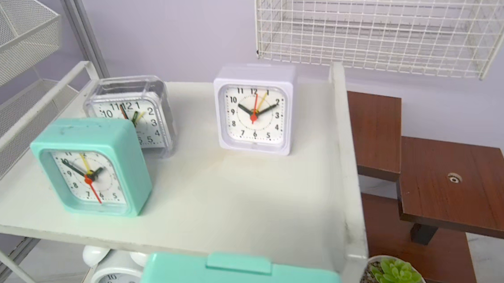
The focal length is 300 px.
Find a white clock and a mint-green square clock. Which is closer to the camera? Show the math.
White clock: at (252, 88), depth ≈ 21.9 cm
Mint-green square clock: at (89, 155), depth ≈ 18.7 cm
Comparison: 18.7 < 21.9
Closer: mint-green square clock
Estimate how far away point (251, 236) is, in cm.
19.9
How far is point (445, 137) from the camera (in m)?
0.555
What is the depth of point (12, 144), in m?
0.269
